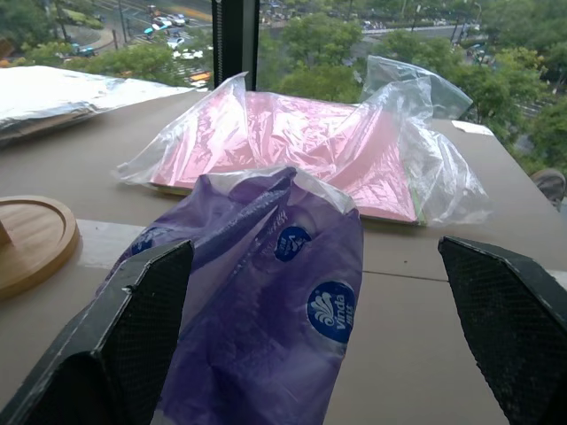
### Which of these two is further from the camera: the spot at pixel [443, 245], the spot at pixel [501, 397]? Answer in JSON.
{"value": "spot at pixel [443, 245]"}

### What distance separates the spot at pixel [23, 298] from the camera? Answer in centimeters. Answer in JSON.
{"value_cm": 24.5}

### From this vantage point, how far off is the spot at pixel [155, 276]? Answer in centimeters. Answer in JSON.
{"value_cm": 7.6}

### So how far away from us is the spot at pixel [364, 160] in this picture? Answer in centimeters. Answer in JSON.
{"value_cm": 36.2}

